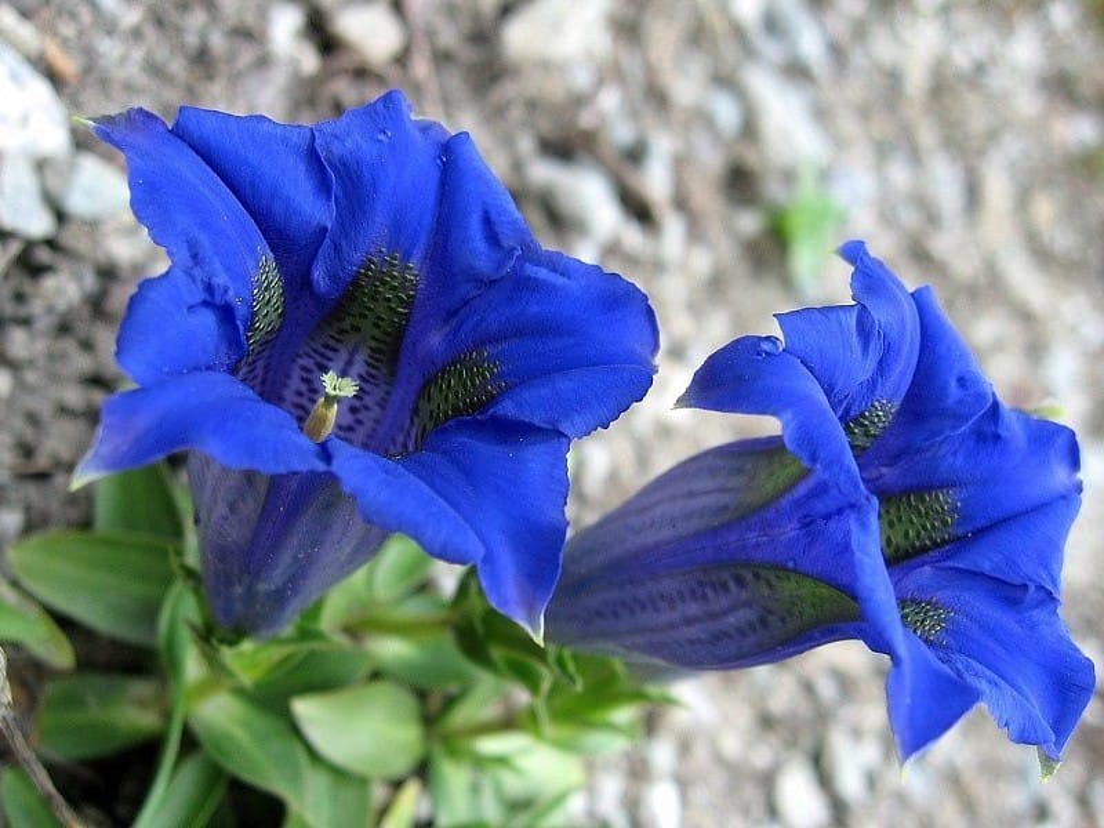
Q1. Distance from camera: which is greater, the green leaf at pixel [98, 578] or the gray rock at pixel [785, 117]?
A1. The gray rock

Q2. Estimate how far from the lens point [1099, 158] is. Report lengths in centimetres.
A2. 32.4 cm

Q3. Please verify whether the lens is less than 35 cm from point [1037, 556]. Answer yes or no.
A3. Yes

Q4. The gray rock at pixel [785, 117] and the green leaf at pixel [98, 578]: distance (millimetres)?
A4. 131 mm

